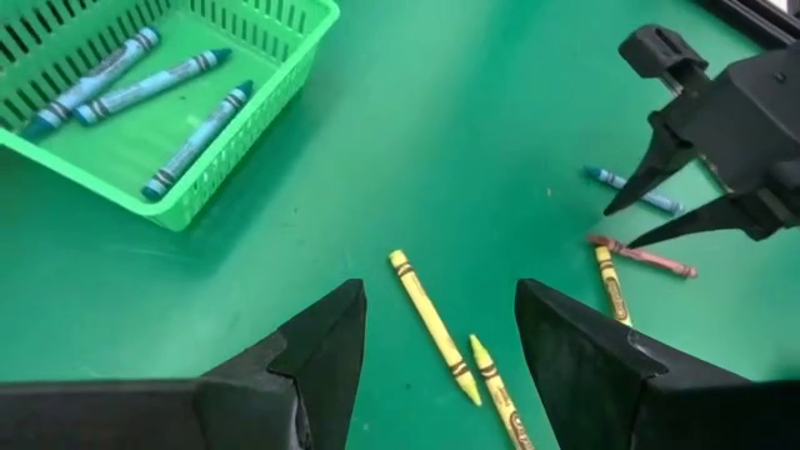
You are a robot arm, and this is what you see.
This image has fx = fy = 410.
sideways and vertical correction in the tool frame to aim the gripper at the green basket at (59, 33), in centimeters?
17.5 cm left, 7.8 cm up
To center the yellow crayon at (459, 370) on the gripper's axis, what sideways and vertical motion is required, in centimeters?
2.0 cm right, 9.4 cm down
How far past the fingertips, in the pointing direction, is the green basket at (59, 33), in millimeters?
115 mm
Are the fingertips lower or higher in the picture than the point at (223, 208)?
lower
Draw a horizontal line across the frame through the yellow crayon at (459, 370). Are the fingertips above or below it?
above
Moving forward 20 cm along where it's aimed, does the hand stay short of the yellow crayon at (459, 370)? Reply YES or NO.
NO
